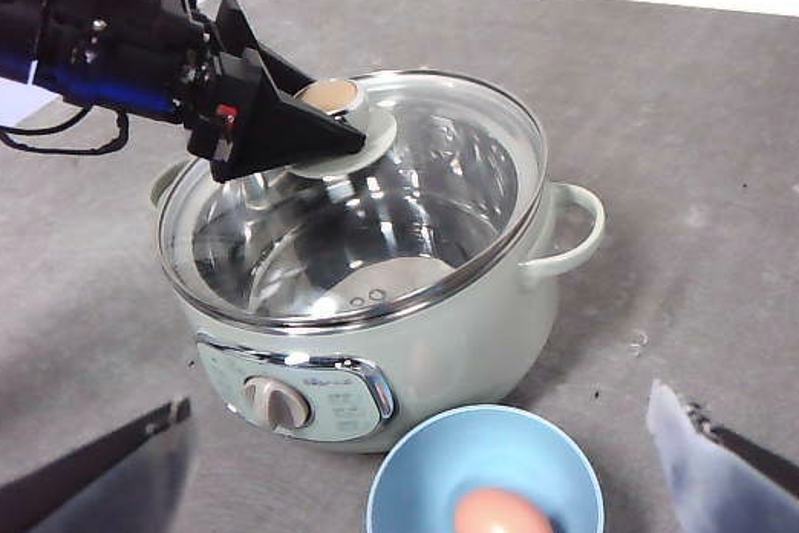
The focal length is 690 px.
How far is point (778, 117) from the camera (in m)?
0.62
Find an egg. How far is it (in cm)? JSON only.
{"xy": [505, 530], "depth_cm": 35.9}
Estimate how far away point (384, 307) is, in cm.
34.6
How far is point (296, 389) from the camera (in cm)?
37.2
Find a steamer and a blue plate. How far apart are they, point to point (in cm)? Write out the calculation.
Steamer: pixel (463, 330), depth ~ 36.8 cm
Blue plate: pixel (395, 530), depth ~ 37.2 cm
Difference across the image ~ 11.4 cm
Depth difference = 37.2 - 36.8 = 0.4 cm
Total distance = sqrt(difference across the image**2 + depth difference**2) = sqrt(11.4**2 + 0.4**2) = 11.4 cm
